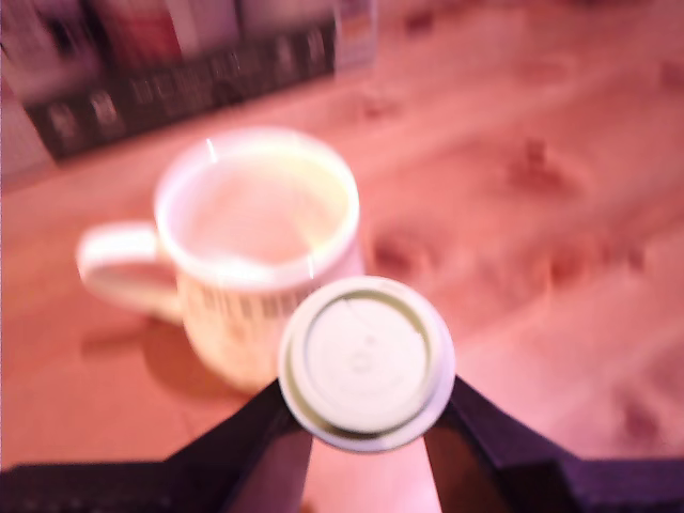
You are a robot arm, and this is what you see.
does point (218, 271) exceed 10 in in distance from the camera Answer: No.
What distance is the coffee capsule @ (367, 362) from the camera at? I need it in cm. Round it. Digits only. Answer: 10
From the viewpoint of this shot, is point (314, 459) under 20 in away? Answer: Yes.
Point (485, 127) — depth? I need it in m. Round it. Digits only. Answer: 0.38
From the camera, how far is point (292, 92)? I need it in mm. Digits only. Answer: 401
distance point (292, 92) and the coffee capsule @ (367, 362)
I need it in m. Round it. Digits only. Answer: 0.34
